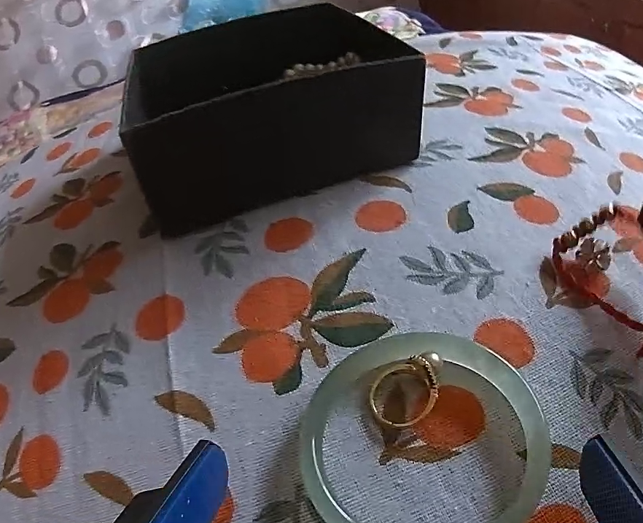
1. Is the wooden cabinet located at [622, 18] nearer to the point the photo was taken from than the black box located at [274, 111]?
A: No
B: Yes
A
2. Is the bedspread located at [259, 331] nearer to the point the photo was taken from than the surface at [593, 47]?
A: No
B: Yes
B
3. Is the surface at [207, 91] nearer to the point the photo was taken from than the surface at [482, 268]?
A: Yes
B: No
B
4. Is the surface at [635, 155] nearer to the point the photo was taken from than the surface at [251, 341]?
A: No
B: Yes
A
